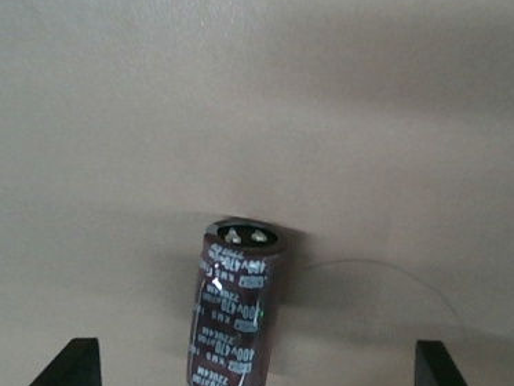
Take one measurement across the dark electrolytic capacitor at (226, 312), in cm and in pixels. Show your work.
True size ≈ 2.8 cm
Opposite edges: (194, 307), (273, 321)
Apparent size = √((273 − 194)² + (321 − 307)²) = 80 px
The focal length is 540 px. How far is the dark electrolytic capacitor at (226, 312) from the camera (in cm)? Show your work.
Distance = focal length × true size ÷ apparent size = 540 × 2.8 ÷ 80 = 18.9 cm
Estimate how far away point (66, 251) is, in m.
0.211
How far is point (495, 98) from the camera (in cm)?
17.6
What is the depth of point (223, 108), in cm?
18.9
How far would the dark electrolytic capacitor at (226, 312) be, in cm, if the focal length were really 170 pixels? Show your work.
Distance = focal length × true size ÷ apparent size = 170 × 2.8 ÷ 80 = 5.9 cm
